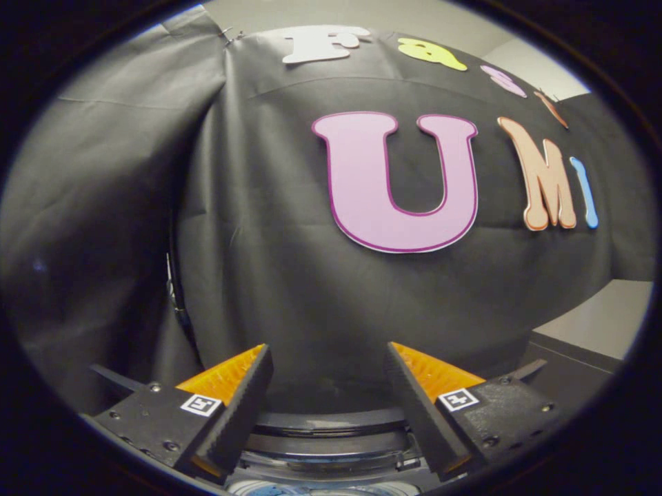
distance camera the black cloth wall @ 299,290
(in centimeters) 37.5 cm
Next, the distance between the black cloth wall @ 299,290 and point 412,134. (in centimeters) 37.3 cm
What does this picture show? It shows a gripper in front of a dark backdrop decorated with colourful letter cut-outs.
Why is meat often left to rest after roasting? Resting helps the meat keep its juices when it is cut.
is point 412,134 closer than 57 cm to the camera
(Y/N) Y
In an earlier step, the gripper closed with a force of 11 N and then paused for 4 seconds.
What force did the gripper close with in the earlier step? It closed with a force of 11 N.
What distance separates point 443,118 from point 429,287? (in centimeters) 36.5 cm
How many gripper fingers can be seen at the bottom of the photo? Two fingers
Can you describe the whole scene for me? A wide, round fisheye view shows a dark sheet of material hung up as a backdrop, with colourful cut-out letters attached to it. A gripper with black and orange parts reaches in from the bottom edge. Some lighter surfaces show at the upper and right edges.
